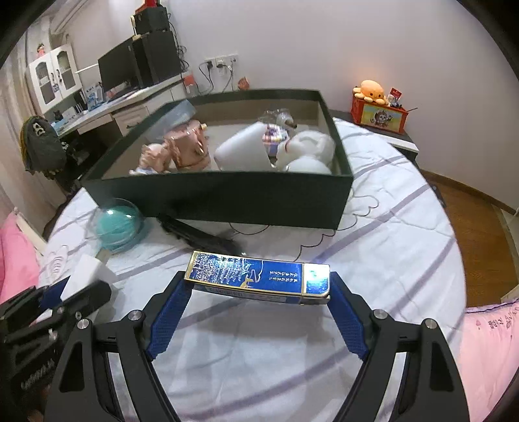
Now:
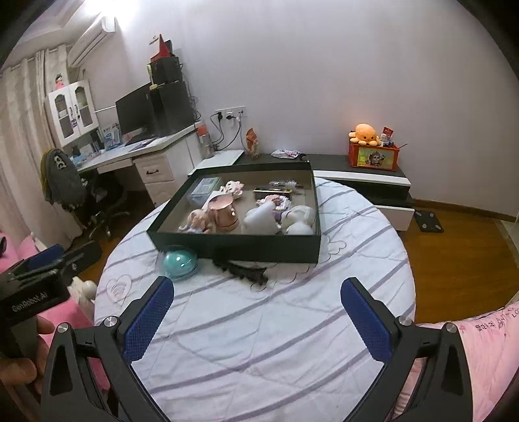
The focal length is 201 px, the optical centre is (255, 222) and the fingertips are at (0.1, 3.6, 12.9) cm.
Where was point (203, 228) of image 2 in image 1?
[160, 170]
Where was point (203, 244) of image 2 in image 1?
[150, 194]
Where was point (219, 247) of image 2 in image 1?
[174, 198]
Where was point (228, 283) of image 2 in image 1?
[180, 261]
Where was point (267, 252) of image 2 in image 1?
[252, 206]
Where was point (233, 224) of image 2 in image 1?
[199, 162]
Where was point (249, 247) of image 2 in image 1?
[221, 196]
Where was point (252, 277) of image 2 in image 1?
[219, 250]
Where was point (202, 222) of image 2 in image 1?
[158, 161]
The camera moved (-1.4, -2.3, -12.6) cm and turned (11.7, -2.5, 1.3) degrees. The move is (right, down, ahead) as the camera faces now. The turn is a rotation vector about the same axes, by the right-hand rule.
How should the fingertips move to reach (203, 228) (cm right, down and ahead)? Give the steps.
In image 1: (160, 170)
Lens distortion: too large to triangulate
Depth ≈ 35.0 cm
Right of the camera ≈ -9.3 cm
Down from the camera ≈ 1.0 cm
Offset = (right, down, depth) − fingertips = (-9.3, 1.0, 35.0) − (0.1, 3.6, 12.9) = (-9.4, -2.6, 22.1) cm
If I closed now, would that point be between the fingertips? no
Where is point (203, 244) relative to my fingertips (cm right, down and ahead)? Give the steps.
In image 1: (150, 194)
Lens distortion: too large to triangulate
Depth ≈ 29.3 cm
Right of the camera ≈ -7.9 cm
Down from the camera ≈ 3.3 cm
Offset = (right, down, depth) − fingertips = (-7.9, 3.3, 29.3) − (0.1, 3.6, 12.9) = (-8.0, -0.3, 16.4) cm
If I closed now, would that point be between the fingertips? no
